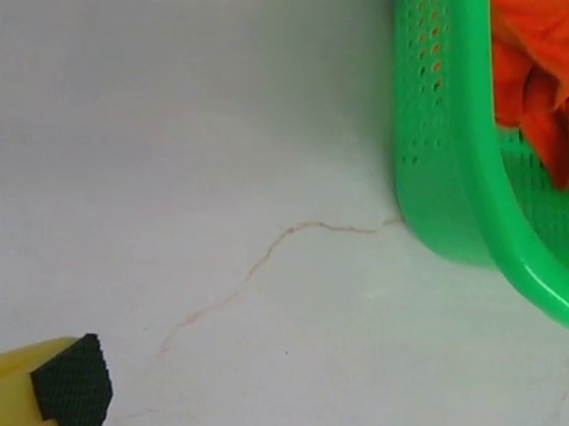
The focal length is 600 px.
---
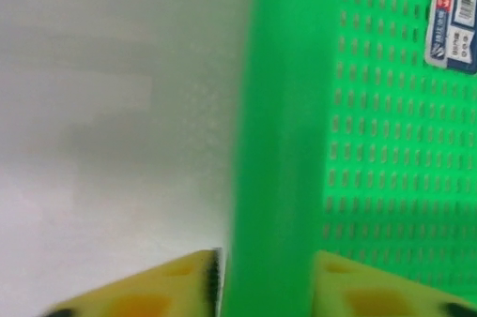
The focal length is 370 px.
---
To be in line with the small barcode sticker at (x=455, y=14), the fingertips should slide ten centimetres to the right.
